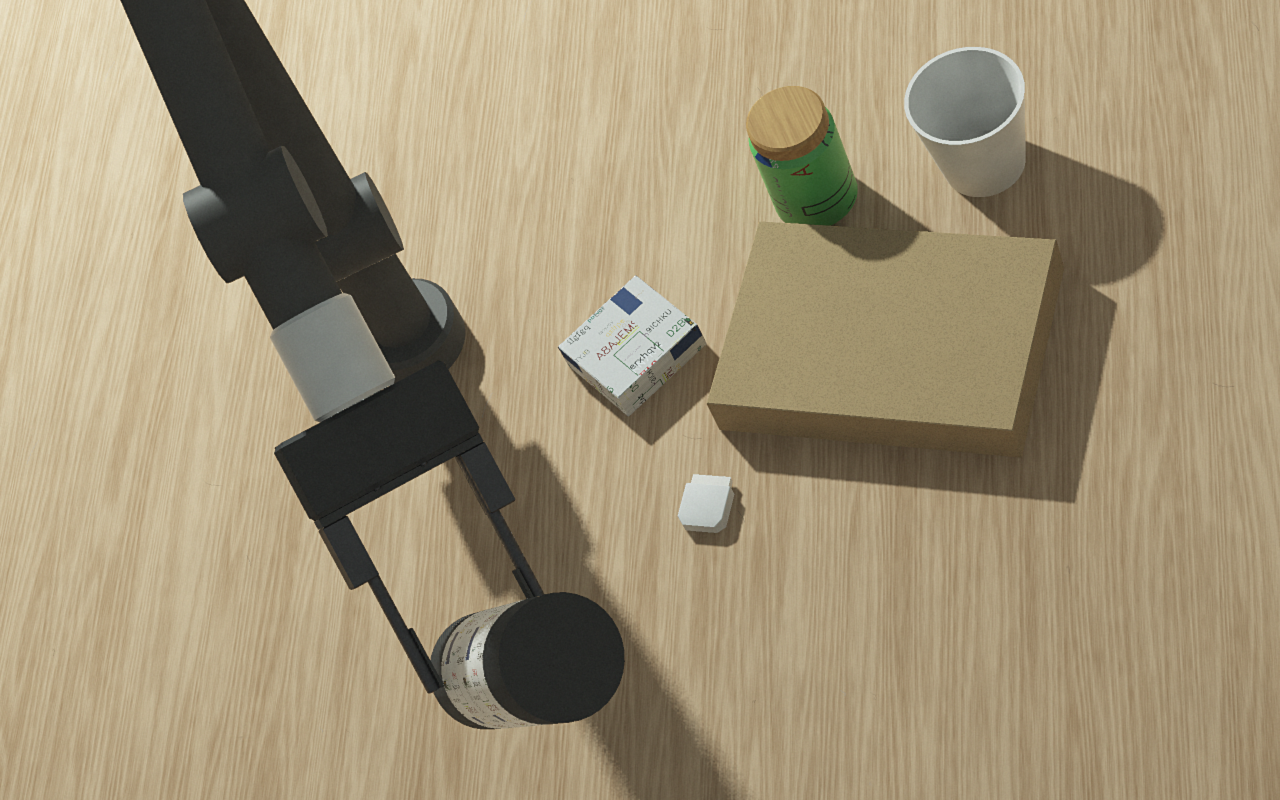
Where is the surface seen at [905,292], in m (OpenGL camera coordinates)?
(0.192, 0.078, -1.970)

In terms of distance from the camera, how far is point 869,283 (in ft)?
6.505

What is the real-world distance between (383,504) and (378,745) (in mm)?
200

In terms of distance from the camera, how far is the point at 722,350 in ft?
6.524

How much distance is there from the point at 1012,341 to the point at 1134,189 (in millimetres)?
175

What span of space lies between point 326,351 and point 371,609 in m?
0.362

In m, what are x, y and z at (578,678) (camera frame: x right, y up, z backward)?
(-0.036, -0.162, -1.584)

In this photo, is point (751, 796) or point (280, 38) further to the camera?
point (280, 38)

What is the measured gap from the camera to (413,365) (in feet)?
6.796

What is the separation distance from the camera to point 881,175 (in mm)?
2079

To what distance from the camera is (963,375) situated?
191.9 cm

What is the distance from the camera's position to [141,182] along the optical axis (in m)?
2.294

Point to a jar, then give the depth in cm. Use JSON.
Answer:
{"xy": [801, 157], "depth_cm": 199.5}

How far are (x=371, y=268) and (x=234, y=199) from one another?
316mm

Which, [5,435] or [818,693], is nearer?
[818,693]

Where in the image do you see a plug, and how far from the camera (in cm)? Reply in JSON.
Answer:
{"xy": [706, 503], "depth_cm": 195.5}

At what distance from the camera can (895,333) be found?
76.91 inches

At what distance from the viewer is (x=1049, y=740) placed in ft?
5.900
